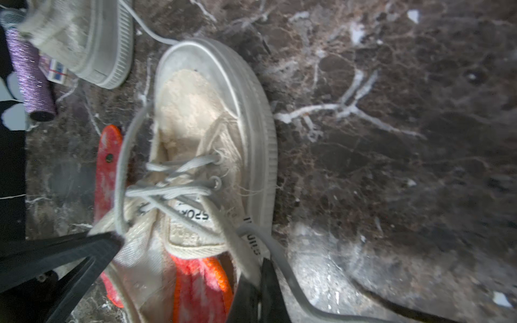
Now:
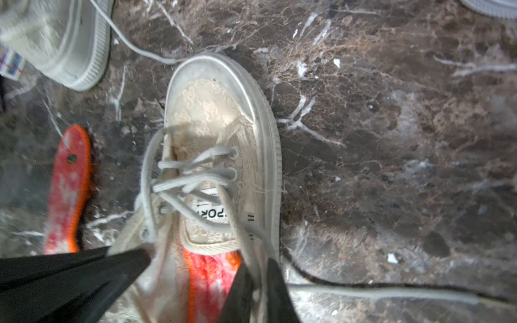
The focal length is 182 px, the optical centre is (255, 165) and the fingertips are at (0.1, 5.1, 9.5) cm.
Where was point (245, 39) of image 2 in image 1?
[277, 4]
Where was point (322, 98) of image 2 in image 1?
[388, 71]
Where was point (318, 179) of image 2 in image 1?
[381, 183]
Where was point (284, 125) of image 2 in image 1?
[332, 111]
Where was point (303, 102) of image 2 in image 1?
[359, 79]
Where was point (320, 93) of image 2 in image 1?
[385, 64]
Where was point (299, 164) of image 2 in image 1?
[354, 163]
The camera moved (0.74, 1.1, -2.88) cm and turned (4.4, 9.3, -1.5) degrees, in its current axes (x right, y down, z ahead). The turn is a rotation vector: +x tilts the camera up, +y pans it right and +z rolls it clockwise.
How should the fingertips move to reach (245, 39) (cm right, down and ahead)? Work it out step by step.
Match in image 1: (277, 4)
Lens distortion: small
With the camera's turn undone = (277, 4) rotated by (-4.4, -9.3, 1.5) degrees = (251, 29)
Parallax in y = 29 - 39 = -10 px
Pixels from centre = 29 - 165 = -136 px
Depth = (focal length × move down - pixels from centre × move ahead) / parallax = (182 × 1.1 - (-136) × (-2.88)) / (-10) = (200.2 - 391.68) / (-10) = -191.48 / (-10) = 19.1 cm
Right of the camera ≈ -1.1 cm
Down from the camera ≈ -12.4 cm
Offset = (right, down, depth) - fingertips = (-1.1, -12.4, 19.1) - (0.1, 5.1, 9.5) = (-1.2, -17.5, 9.6) cm
If I closed now, would that point be between the fingertips? no
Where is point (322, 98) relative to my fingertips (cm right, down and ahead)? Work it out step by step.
Match in image 1: (388, 71)
Lens distortion: small
With the camera's turn undone = (388, 71) rotated by (-4.4, -9.3, 1.5) degrees = (346, 99)
Parallax in x = 346 - 322 = 24 px
Pixels from centre = 346 - 255 = 91 px
Depth = (focal length × move right - pixels from centre × move ahead) / parallax = (182 × 0.74 - 91 × (-2.88)) / 24 = (134.68 - (-262.08)) / 24 = 396.76 / 24 = 16.5 cm
Right of the camera ≈ 6.1 cm
Down from the camera ≈ -5.7 cm
Offset = (right, down, depth) - fingertips = (6.1, -5.7, 16.5) - (0.1, 5.1, 9.5) = (6.0, -10.8, 7.0) cm
If I closed now, would that point be between the fingertips? no
